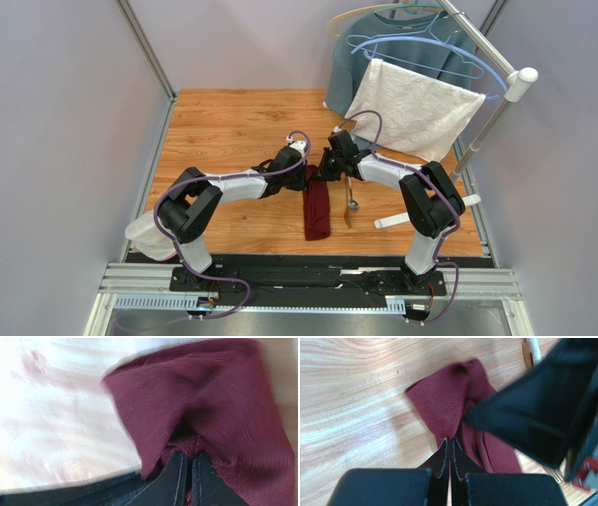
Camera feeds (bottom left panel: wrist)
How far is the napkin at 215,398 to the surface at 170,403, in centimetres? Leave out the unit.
2.0
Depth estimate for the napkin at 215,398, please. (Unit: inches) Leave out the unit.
5.0
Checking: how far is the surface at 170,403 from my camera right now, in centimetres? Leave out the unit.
13.5
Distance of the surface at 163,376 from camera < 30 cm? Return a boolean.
True
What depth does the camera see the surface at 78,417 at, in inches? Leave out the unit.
10.0
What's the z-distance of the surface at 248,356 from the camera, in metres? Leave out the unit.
0.133
